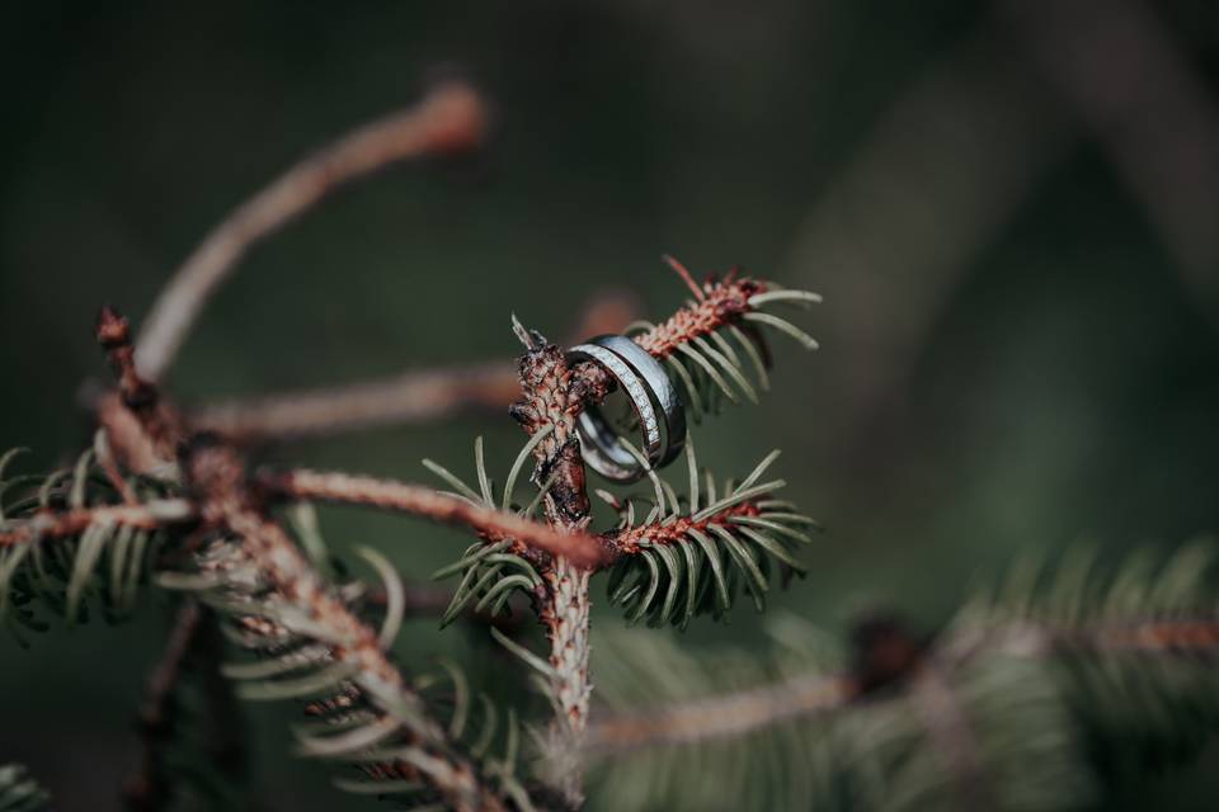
what depth is the evergreen sprig near 704,546 at
Measure in m. Answer in a sentence.
=> Measured from the camera, the evergreen sprig near 704,546 is 0.193 meters away.
What's the straight distance from the pair of stacked rings near 644,405 over to the evergreen sprig near 704,546? Measure in m. Answer in a sentence.
=> The vector from the pair of stacked rings near 644,405 to the evergreen sprig near 704,546 has a length of 0.020 meters.
In three-dimensional space, how far apart are the spot at 752,529 and the spot at 845,680? Measure in m. Answer in a sentence.
=> distance from the spot at 752,529 to the spot at 845,680 is roughly 0.061 meters
